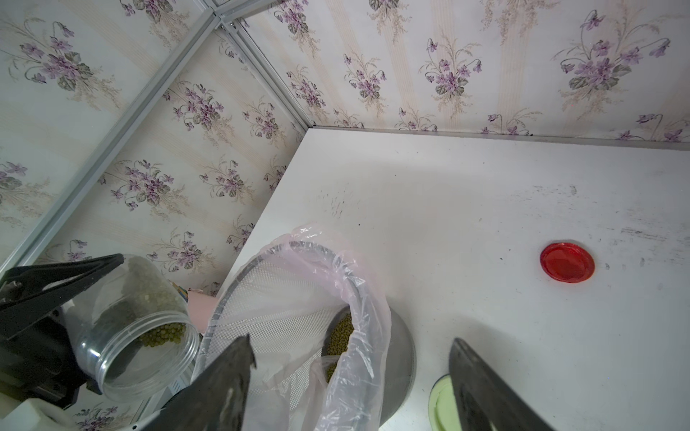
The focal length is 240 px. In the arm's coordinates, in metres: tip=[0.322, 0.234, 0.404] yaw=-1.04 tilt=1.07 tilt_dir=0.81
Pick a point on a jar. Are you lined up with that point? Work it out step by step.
Jar: pixel (133, 301)
Going straight down, the gripper lands at: (454, 365)
Gap right in the picture ≈ -0.206 m
Gap up in the picture ≈ 0.038 m
Picture right, in the arm's axes = (cos(yaw), sin(yaw)) = (cos(-1.04), sin(-1.04)) = (0.506, -0.862)
Picture up, in the arm's axes = (-sin(yaw), cos(yaw)) = (0.862, 0.506)
Move = gap right · picture right + gap up · picture up = -0.206 · (0.506, -0.862) + 0.038 · (0.862, 0.506) = (-0.071, 0.197) m
Target = tip + move = (0.322, 0.234) + (-0.071, 0.197) = (0.251, 0.431) m
Distance to move = √((-0.071)² + 0.197²) = 0.209 m
Lined up (within 0.02 m)? 0.209 ≥ 0.02, so no
